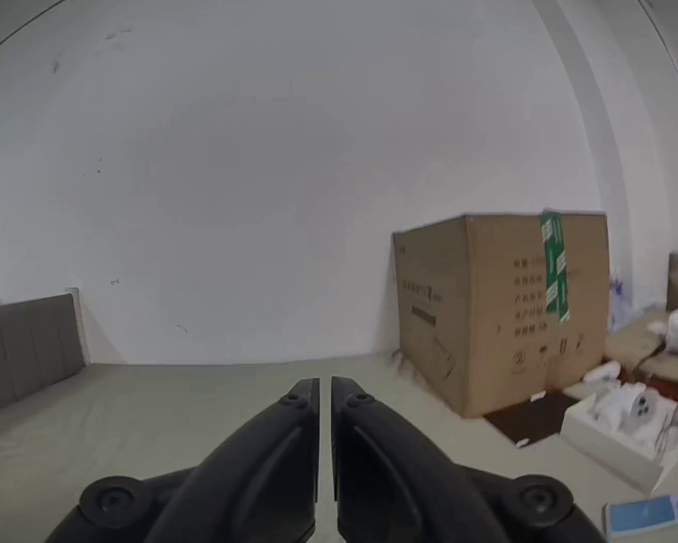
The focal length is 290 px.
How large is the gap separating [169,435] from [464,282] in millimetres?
809

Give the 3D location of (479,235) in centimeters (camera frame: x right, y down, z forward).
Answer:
(31.0, -7.7, 59.7)

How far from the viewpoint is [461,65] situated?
120.0cm

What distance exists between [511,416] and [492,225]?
0.460 m

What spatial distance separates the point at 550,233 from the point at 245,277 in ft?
3.492

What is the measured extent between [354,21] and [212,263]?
4.525ft

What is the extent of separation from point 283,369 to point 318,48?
1436 millimetres

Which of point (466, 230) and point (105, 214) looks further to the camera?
point (105, 214)

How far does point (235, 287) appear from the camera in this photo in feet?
3.756

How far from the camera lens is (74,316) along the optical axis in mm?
995

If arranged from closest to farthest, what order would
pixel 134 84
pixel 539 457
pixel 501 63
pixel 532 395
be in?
1. pixel 539 457
2. pixel 532 395
3. pixel 134 84
4. pixel 501 63

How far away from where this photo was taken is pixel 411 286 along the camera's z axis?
1026mm

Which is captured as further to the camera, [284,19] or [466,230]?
[284,19]

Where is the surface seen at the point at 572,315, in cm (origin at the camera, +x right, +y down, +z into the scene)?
(63.2, 12.4, 62.6)

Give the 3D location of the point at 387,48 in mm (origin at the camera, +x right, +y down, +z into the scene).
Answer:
(256, -1091, 1158)

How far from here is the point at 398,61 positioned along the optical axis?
1.167m

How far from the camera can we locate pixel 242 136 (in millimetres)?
1117

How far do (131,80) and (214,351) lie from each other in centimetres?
142.2

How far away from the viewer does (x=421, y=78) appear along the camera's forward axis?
1.183 meters

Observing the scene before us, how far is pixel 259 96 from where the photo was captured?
1113mm

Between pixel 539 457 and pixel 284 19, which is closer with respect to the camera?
pixel 539 457

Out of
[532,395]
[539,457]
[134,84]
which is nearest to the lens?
[539,457]

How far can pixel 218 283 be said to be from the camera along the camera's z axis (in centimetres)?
113.6
